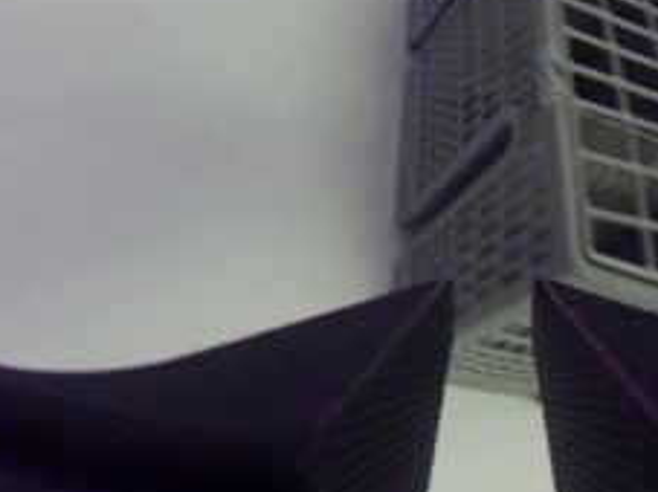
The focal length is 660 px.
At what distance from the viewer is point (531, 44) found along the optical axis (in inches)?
7.06

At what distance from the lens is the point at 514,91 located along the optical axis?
7.35 inches

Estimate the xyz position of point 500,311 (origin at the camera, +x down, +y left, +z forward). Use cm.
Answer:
(1.8, -4.5, 17.4)

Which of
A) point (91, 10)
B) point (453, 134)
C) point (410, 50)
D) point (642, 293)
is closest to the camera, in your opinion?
point (642, 293)

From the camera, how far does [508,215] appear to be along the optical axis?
0.578 ft

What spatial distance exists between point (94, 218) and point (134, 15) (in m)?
0.097

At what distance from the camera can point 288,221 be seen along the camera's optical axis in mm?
261

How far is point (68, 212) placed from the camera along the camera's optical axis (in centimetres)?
23.2

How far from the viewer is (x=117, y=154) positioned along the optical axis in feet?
0.810

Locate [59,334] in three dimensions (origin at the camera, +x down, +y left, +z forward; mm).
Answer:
(33, 94, 215)

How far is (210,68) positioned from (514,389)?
0.183m

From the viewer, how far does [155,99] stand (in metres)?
0.261

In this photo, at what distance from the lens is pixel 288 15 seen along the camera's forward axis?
0.301 meters

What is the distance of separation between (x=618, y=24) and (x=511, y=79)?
42 millimetres

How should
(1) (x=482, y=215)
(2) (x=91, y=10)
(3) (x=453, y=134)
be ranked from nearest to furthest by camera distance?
1. (1) (x=482, y=215)
2. (3) (x=453, y=134)
3. (2) (x=91, y=10)

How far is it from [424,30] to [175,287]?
0.510 feet

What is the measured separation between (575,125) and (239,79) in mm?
161

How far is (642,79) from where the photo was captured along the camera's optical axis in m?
0.186

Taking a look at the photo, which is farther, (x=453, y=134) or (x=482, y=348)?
(x=453, y=134)

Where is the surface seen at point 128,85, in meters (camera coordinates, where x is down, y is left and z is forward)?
(-0.062, 0.085, 0.259)

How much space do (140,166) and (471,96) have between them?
0.128 meters

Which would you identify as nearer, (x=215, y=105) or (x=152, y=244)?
(x=152, y=244)

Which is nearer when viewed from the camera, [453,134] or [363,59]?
[453,134]
